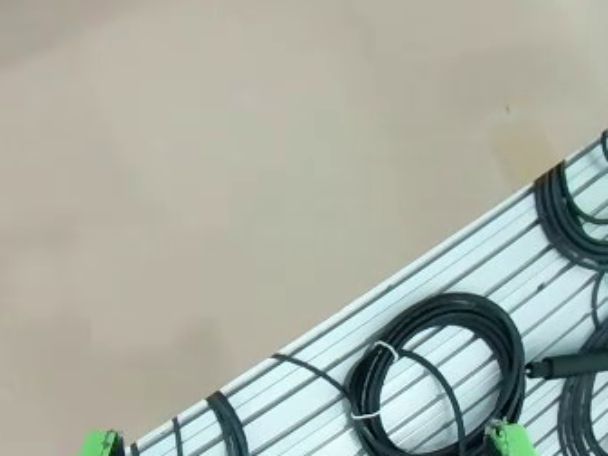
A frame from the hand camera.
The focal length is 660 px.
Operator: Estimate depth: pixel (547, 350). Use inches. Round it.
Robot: About 24 in
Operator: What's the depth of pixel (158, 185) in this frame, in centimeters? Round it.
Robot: About 36 cm
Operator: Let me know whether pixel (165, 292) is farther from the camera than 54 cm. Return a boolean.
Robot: False
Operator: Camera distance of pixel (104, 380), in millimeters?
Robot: About 360 mm
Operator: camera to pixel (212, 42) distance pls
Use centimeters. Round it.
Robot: About 36 cm
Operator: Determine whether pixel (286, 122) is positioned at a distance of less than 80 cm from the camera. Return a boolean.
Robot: True
